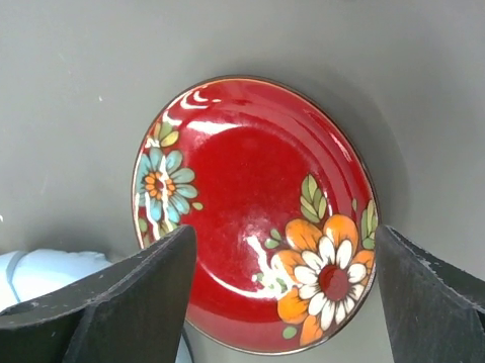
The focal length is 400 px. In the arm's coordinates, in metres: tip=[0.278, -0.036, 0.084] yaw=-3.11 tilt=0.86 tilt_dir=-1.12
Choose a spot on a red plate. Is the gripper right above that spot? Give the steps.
Red plate: pixel (241, 161)
Going straight down, the gripper lands at: (337, 206)
Gap right in the image ≈ -0.057 m
Gap up in the image ≈ 0.022 m
Image right, in the arm's axes = (cos(yaw), sin(yaw)) = (cos(-3.11), sin(-3.11)) = (-1.000, -0.032)
Image up, in the arm's axes = (-sin(yaw), cos(yaw)) = (0.032, -1.000)
Move = gap right * image right + gap up * image up = -0.057 * (-1.000, -0.032) + 0.022 * (0.032, -1.000) = (0.058, -0.020) m
New position = tip + move = (0.278, -0.036) + (0.058, -0.020) = (0.336, -0.056) m
Length of the move = sqrt(0.058^2 + (-0.020)^2) = 0.061 m
Lined up (within 0.02 m)? 0.061 >= 0.02, so no
